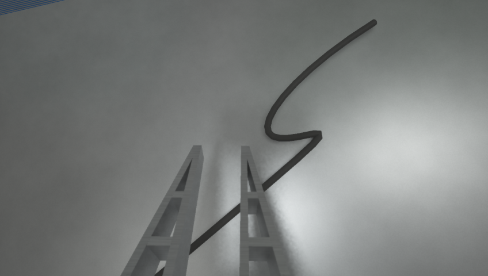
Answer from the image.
How close are the fingertips to the spot at (28, 106), distance-wise in millimetres? Answer: ~225mm.
Still short of the spot at (88, 110) after the jaws advance 200mm straight ahead? Reply YES or NO. Answer: NO.
Give me the side offset to the spot at (393, 130), measured from the fingertips. (Unit: millimetres) Answer: 127mm right.
Find the depth of the spot at (393, 130). (Unit: millimetres) Answer: ~160mm.
